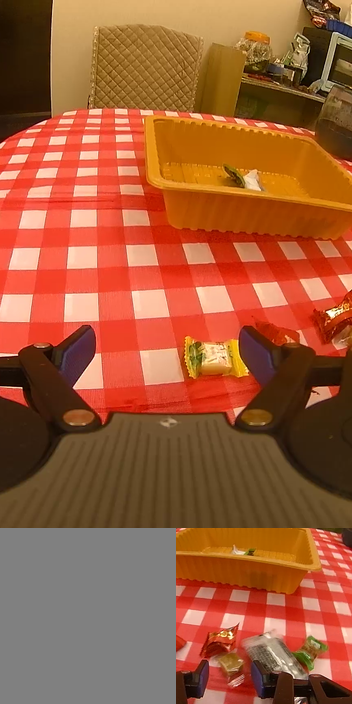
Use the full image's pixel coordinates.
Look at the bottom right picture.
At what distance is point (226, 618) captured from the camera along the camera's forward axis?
0.777 feet

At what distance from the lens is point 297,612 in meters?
0.256

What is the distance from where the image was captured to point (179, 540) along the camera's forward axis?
312mm

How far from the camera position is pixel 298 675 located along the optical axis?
0.468 feet

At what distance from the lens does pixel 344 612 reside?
26.7cm

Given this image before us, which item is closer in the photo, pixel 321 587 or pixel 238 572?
pixel 238 572

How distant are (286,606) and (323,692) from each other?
0.196 meters

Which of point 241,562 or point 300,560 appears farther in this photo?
point 300,560

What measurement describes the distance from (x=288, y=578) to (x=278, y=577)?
0.015 meters

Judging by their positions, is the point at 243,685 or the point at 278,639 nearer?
the point at 243,685

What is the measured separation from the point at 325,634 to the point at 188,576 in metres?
0.239

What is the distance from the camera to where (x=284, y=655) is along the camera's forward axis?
0.163m

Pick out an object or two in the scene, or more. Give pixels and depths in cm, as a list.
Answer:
- orange tray (239, 575): 26.7 cm
- checkered bench (349, 604): 28.3 cm

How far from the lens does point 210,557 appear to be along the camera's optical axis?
24.1cm

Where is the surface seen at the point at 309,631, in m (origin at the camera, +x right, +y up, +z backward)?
(0.060, -0.020, -0.232)

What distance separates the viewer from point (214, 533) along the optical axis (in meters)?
0.397

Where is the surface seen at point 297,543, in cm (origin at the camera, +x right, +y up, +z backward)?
(8.1, 16.0, -37.7)

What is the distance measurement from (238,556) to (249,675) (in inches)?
5.87
